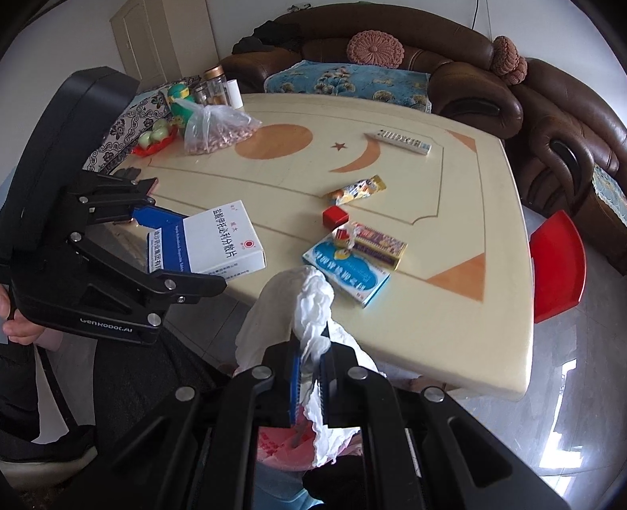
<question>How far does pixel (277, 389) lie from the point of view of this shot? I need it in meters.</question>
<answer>0.067 m</answer>
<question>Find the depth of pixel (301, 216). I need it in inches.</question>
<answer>16.7 in</answer>
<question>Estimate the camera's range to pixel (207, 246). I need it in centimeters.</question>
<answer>16.1 cm</answer>
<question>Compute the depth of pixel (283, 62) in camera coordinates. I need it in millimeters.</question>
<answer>1303 mm</answer>
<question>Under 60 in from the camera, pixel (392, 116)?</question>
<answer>yep</answer>
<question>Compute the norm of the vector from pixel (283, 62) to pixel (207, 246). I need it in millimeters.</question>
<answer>1754 mm</answer>
